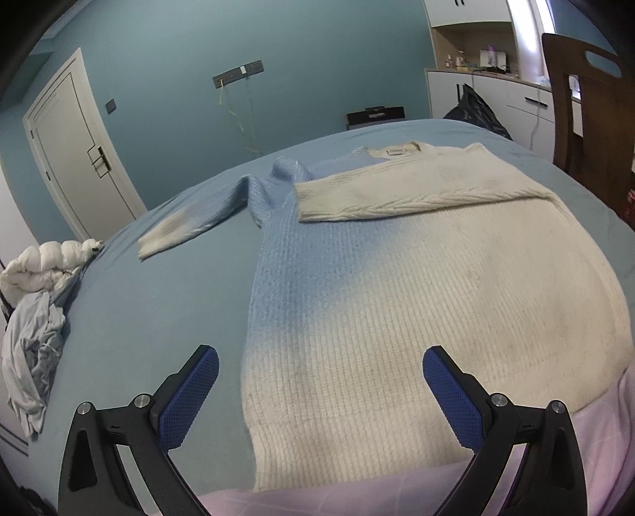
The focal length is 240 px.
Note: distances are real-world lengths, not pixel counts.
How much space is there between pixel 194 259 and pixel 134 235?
471mm

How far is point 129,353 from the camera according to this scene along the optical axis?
305mm

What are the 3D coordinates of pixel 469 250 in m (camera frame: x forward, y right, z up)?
(0.291, 0.205, 0.031)

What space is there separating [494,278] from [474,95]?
1505 mm

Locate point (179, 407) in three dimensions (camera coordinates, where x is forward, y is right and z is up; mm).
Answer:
(71, -53, -50)

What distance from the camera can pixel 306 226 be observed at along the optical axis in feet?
1.300

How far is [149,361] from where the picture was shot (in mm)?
288

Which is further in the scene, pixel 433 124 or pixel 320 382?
pixel 433 124

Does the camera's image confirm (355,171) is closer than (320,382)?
No

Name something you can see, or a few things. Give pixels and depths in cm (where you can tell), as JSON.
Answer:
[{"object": "white door", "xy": [79, 158]}, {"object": "grey socket strip", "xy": [238, 73], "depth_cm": 117.7}, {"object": "walls", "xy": [318, 60]}, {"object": "bed", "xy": [139, 317], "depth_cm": 36.2}, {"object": "black bag", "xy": [476, 111], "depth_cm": 97.7}]

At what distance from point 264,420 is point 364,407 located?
9.4 centimetres

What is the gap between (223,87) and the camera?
121.8 centimetres

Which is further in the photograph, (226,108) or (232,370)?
(226,108)

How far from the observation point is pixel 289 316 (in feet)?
0.898

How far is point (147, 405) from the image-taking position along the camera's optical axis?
0.061 meters

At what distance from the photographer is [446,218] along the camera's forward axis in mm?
350

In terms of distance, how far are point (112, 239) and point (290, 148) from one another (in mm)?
830

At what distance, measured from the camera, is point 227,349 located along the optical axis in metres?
0.280
